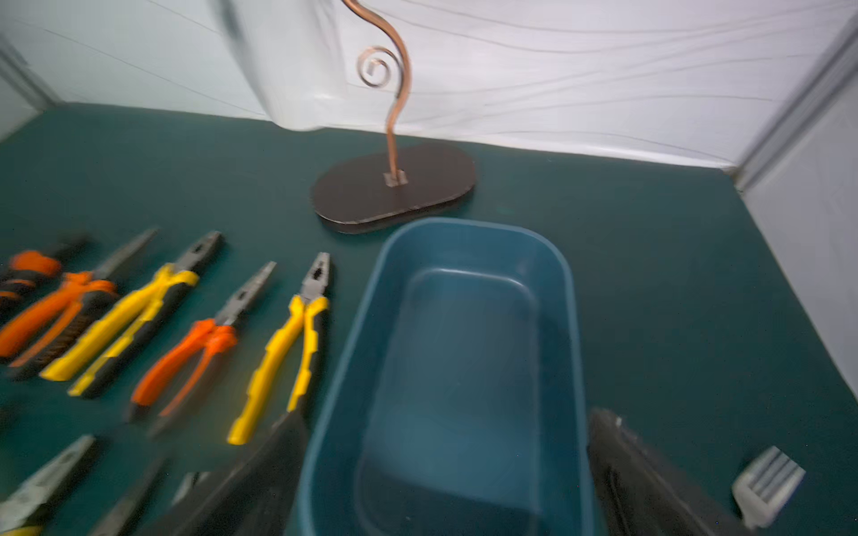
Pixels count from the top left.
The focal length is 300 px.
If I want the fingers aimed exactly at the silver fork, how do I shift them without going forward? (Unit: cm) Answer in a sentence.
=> To face the silver fork head-on, the hand should translate 24.5 centimeters right and 15.3 centimeters down.
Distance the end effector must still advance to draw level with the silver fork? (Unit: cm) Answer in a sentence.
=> For the fingertips to be even with the silver fork, the arm must advance 7.3 centimeters.
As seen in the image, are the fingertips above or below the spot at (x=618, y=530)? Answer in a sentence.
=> The fingertips appear above the spot at (x=618, y=530) in the image.
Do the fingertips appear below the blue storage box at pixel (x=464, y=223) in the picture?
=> Yes.
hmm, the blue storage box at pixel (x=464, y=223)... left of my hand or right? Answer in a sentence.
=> Aligning the TCP with the blue storage box requires a shift to the right.
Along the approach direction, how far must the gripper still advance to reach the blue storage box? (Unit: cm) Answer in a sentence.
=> The approach-axis offset between the TCP and the blue storage box is 22.8 centimeters.
